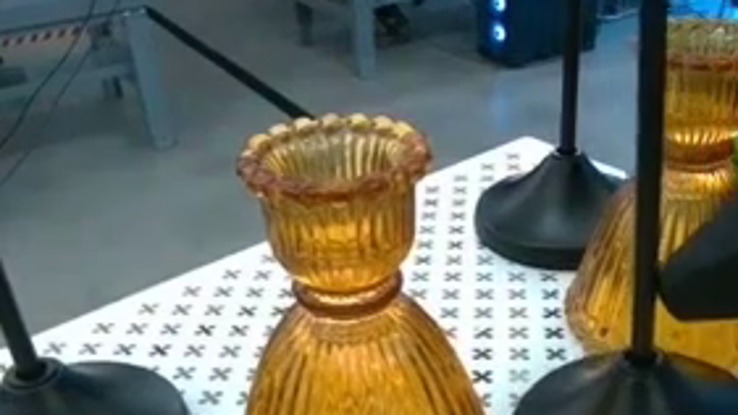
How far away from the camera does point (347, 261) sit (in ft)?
0.577

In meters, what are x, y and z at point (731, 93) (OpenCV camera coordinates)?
(0.095, -0.030, 0.219)

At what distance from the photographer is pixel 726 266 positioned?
18.2 centimetres

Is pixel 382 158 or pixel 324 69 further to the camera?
pixel 324 69

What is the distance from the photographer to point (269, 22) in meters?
4.340

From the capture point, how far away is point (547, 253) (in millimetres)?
299

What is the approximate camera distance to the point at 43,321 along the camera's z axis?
7.087ft

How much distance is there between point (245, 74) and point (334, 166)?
11.476 ft

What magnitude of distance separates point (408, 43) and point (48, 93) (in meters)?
1.500

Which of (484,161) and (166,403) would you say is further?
(484,161)

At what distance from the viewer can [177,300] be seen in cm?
30.5

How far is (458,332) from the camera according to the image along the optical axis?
27.5 centimetres

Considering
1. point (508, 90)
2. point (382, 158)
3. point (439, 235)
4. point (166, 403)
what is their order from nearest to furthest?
point (382, 158) → point (166, 403) → point (439, 235) → point (508, 90)

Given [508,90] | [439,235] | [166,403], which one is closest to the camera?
[166,403]

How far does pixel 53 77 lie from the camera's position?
3461 millimetres

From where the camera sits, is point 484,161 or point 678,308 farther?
point 484,161

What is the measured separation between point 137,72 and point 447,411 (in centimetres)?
308.0

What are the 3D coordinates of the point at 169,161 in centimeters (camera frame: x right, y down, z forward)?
(-65.7, -14.3, 297.9)

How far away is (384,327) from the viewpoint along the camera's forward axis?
191mm

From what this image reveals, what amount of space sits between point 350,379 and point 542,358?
9.0 centimetres

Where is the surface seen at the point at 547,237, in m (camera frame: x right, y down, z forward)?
(0.064, 0.011, 0.301)

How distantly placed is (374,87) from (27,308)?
1.702 meters

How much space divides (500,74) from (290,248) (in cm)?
341.9
